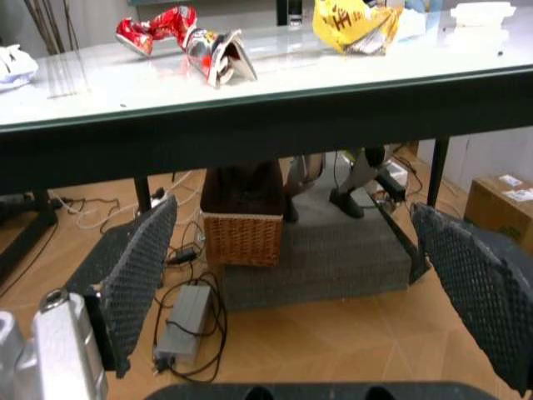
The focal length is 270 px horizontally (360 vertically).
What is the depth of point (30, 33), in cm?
219.6
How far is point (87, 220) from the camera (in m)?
1.655
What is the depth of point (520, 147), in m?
1.330
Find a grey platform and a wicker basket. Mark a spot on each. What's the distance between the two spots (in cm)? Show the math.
Grey platform: pixel (336, 256), depth: about 111.3 cm
Wicker basket: pixel (239, 239), depth: about 103.7 cm
Difference in the image plane: about 39.7 cm
Depth difference = 111.3 - 103.7 = 7.6 cm
Distance = sqrt(difference in the image plane^2 + depth difference^2) = sqrt(39.7^2 + 7.6^2) = 40.4 cm
